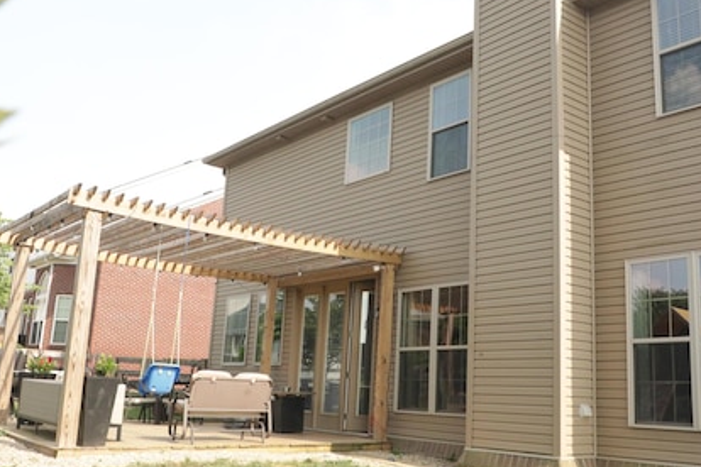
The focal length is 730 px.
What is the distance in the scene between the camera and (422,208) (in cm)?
1077

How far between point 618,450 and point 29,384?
7332 mm

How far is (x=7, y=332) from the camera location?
1042cm

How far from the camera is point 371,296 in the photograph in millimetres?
11438

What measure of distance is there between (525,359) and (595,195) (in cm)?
212

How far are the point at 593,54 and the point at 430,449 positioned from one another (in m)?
5.53

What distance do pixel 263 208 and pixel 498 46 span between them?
274 inches

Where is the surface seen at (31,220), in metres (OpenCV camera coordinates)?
(-4.11, -0.17, 9.74)

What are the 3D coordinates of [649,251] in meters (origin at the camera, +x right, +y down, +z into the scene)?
(3.27, 0.20, 7.72)

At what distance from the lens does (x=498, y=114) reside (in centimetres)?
904

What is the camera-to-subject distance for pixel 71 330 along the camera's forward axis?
7.96 metres

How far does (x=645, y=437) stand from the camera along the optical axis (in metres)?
7.41

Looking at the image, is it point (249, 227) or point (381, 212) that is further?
point (381, 212)

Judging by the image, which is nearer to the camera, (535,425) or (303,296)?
(535,425)

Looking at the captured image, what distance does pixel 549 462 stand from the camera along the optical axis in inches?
294

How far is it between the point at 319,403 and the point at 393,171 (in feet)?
13.2

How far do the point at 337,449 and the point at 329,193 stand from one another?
4930 mm

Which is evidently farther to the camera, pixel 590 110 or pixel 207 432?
pixel 207 432

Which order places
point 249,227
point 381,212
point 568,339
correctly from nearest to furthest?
point 568,339, point 249,227, point 381,212

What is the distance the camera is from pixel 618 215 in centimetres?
813

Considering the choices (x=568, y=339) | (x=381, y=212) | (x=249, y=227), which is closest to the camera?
(x=568, y=339)

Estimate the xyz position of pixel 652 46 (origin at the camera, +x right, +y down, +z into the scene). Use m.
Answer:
(3.50, -2.17, 8.15)

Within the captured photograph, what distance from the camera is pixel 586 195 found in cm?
835
